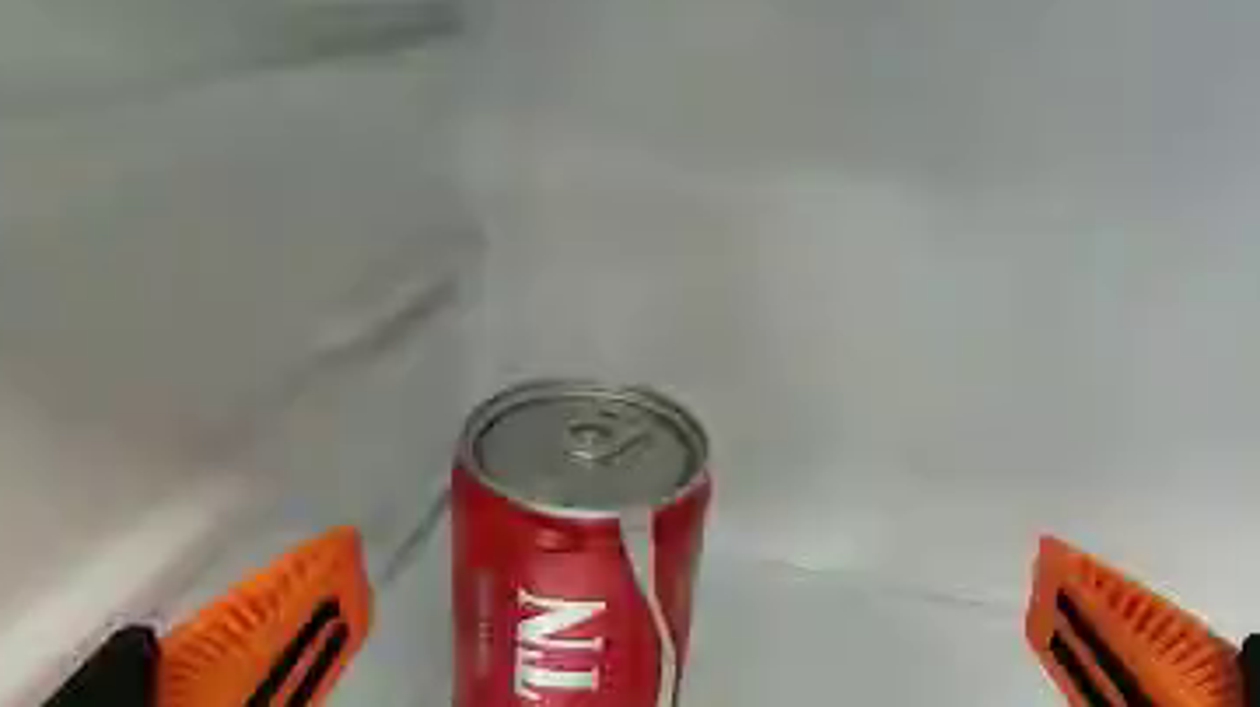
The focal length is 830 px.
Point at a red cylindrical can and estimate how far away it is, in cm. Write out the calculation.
Location: (579, 645)
Endpoints: (454, 606), (691, 622)
Apparent span = sqrt((691 - 454)**2 + (622 - 606)**2) = 238 px
Real span ~ 5.3 cm
Depth = focal length * real span / apparent span = 830 * 5.3 / 238 = 18.5 cm
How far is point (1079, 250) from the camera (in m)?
0.274
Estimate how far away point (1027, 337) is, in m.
0.287
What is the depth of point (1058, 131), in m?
0.262
